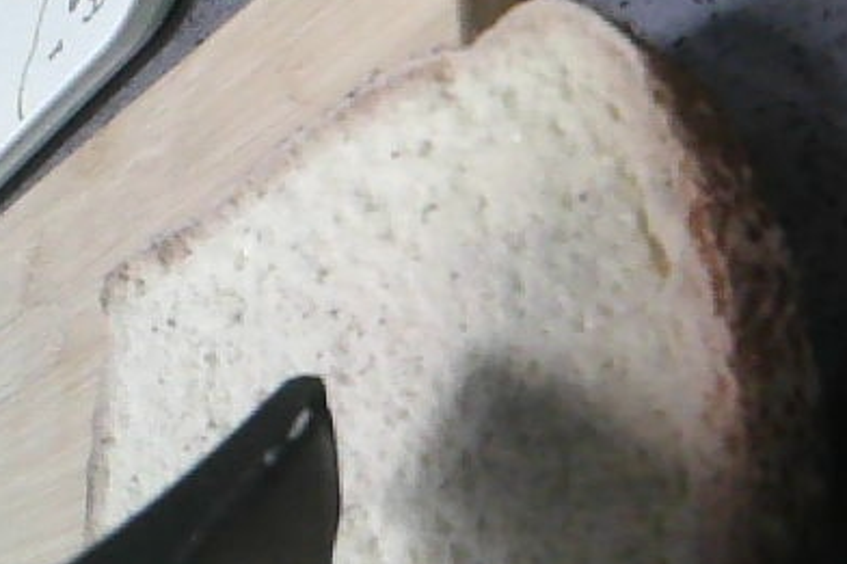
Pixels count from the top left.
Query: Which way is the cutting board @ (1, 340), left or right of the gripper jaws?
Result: left
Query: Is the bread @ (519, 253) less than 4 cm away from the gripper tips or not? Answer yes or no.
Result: yes
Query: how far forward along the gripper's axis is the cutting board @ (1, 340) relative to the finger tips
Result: about 15.4 cm
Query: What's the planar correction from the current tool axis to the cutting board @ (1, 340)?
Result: left 15.8 cm and down 7.8 cm
